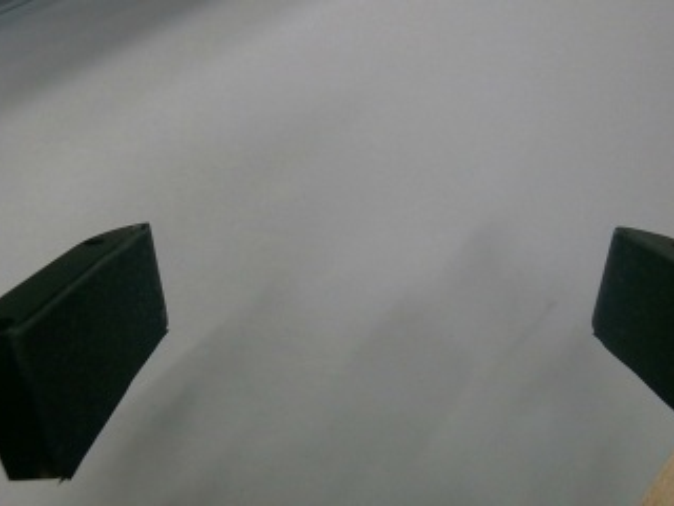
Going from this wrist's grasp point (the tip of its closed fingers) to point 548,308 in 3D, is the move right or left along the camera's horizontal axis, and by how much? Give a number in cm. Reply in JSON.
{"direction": "right", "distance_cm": 4.8}

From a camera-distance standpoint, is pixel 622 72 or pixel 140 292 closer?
pixel 140 292

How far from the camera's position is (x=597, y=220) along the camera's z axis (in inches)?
5.59

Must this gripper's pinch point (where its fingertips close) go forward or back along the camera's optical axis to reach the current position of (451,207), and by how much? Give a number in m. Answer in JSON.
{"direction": "forward", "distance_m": 0.031}

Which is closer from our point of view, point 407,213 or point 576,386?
point 576,386

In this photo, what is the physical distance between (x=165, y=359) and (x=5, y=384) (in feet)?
0.211

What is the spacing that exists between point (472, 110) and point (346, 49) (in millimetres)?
52

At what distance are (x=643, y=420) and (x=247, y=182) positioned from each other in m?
0.129

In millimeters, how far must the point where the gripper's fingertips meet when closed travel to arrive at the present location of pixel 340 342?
27

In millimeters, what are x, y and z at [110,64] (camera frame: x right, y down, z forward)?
(-80, -67, 163)

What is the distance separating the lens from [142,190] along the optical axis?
5.54 inches

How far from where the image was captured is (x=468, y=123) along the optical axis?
15.7cm

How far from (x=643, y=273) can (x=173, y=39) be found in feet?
0.549

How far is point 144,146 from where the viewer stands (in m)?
0.148

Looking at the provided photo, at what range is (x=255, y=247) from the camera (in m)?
0.134

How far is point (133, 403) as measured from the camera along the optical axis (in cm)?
11.4

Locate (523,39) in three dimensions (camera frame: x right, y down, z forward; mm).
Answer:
(73, -84, 177)

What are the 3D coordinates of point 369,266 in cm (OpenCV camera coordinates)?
(0.9, 0.4, 13.2)

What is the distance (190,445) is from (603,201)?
141mm

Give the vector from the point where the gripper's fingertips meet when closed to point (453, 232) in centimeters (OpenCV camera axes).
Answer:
(2.3, -0.8, 2.7)

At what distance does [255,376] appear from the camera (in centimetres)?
11.8

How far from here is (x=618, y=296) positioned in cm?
8.5

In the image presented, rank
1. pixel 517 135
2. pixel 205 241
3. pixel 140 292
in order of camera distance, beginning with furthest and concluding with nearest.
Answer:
pixel 517 135 → pixel 205 241 → pixel 140 292

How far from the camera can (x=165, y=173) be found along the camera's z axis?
0.144m

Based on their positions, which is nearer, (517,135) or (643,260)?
(643,260)

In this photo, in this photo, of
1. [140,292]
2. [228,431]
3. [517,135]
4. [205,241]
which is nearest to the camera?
[140,292]

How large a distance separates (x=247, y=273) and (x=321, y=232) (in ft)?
0.080
